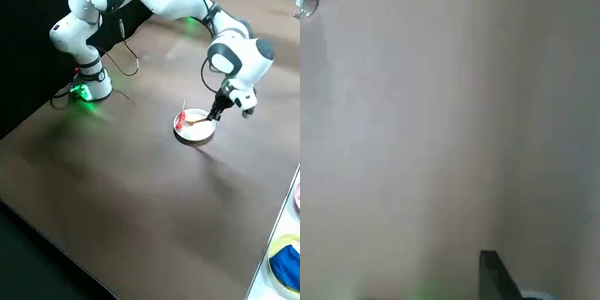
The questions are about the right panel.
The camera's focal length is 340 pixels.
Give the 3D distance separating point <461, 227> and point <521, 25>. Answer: 37.3 cm
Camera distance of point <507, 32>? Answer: 54.7 cm
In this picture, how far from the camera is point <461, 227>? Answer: 66.0 cm
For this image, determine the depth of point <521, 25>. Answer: 54.6 cm
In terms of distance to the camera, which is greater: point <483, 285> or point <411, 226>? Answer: point <411, 226>
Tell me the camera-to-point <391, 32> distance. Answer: 53.0 cm
